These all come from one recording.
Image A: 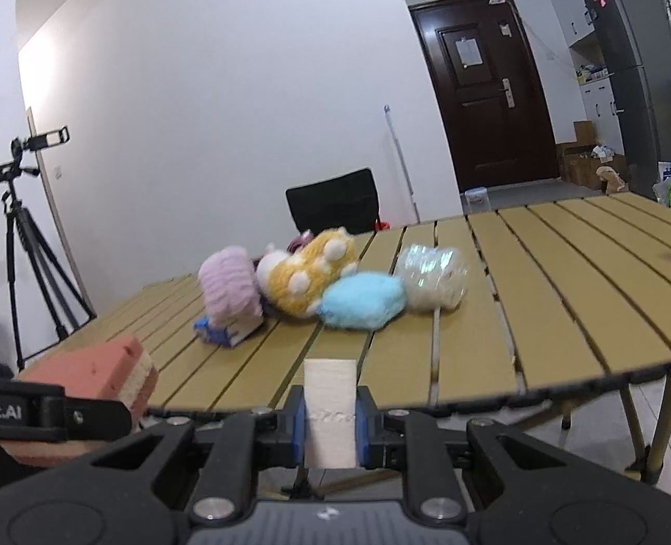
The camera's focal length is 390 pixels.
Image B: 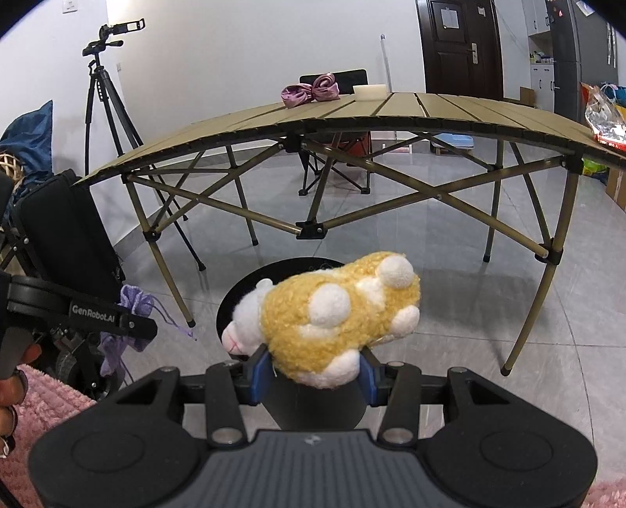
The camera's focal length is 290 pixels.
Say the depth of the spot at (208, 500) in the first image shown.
About 0.05 m.
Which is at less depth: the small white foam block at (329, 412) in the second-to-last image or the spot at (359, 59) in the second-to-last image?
The small white foam block at (329, 412) in the second-to-last image.
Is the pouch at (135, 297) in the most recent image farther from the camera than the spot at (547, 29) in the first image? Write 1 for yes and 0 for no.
0
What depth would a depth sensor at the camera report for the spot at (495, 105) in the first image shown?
About 3.53 m.
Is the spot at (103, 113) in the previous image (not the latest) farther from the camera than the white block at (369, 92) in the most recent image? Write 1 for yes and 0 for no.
1
